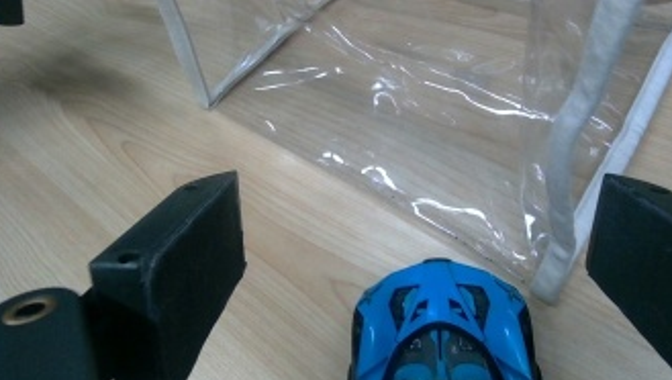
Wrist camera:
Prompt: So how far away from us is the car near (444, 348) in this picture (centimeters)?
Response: 15.8 centimeters

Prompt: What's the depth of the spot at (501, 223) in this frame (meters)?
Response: 0.207 meters

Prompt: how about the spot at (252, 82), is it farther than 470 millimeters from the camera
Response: no

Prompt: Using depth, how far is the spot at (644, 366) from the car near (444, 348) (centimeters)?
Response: 7.7 centimeters

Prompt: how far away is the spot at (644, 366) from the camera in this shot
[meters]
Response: 0.159 meters

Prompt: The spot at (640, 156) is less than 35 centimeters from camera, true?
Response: yes

